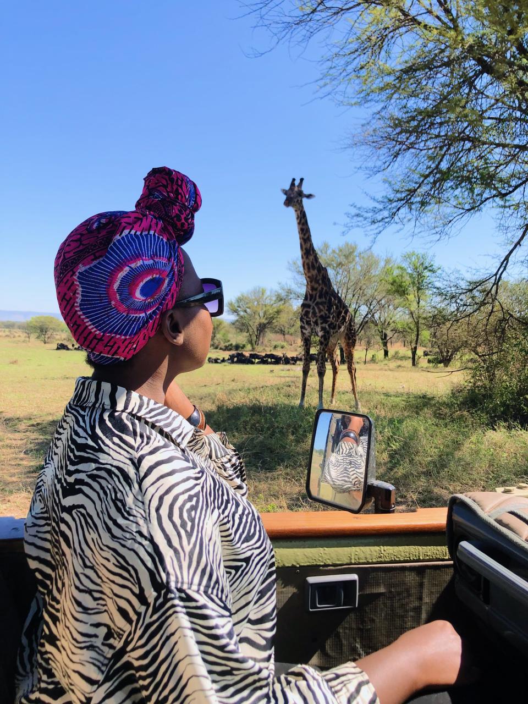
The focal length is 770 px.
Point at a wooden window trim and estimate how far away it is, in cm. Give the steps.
Position in the image: (352, 523)
Edge pixels: (264, 526), (445, 520)
Span in the image = sqrt((445 - 264)^2 + (526 - 520)^2) = 181 px
Actual span: about 41.8 cm
Distance from the camera = focal length * actual span / span in the image = 770 * 41.8 / 181 = 177.8 cm
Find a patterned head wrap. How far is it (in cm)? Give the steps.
Position in the image: (127, 268)
Edge pixels: (82, 346), (179, 173)
Span in the image = sqrt((179 - 82)^2 + (346 - 173)^2) = 198 px
Actual span: about 35.4 cm
Distance from the camera = focal length * actual span / span in the image = 770 * 35.4 / 198 = 137.7 cm
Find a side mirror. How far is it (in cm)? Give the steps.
Position in the image: (346, 463)
Edge pixels: (325, 408), (362, 508)
Span in the image = sqrt((362 - 325)^2 + (508 - 408)^2) = 107 px
Actual span: about 25.9 cm
Distance from the camera = focal length * actual span / span in the image = 770 * 25.9 / 107 = 186.4 cm
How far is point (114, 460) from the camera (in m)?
1.26
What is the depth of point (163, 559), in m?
1.18
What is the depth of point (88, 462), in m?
1.28
